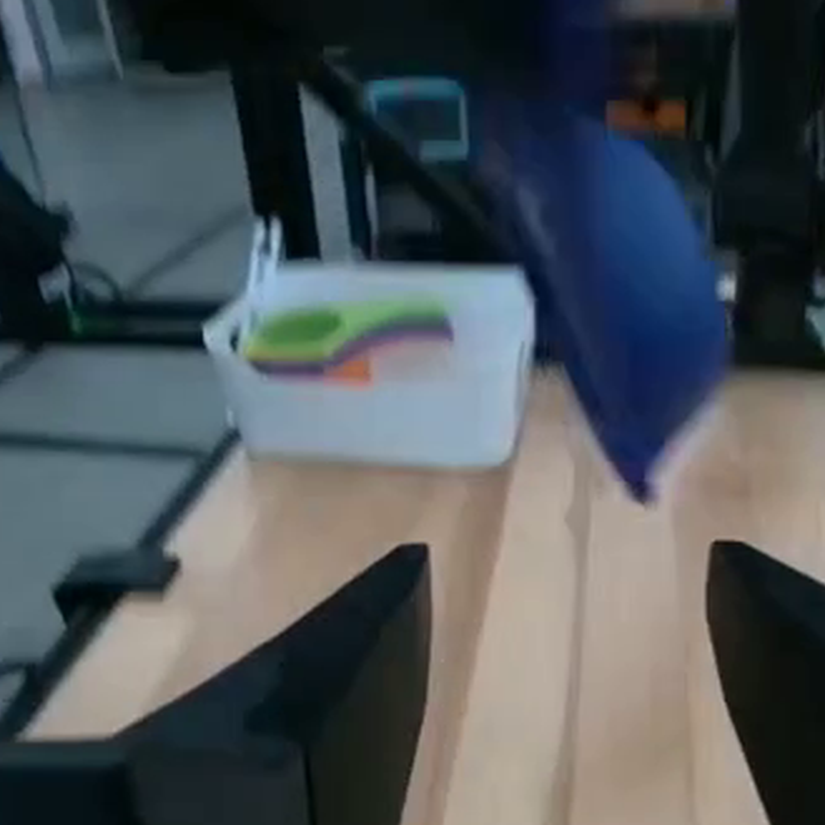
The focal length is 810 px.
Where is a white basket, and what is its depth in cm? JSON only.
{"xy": [437, 422], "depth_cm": 48.1}
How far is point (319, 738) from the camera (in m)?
0.06
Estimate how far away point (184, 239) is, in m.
3.38
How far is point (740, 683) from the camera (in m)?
0.09
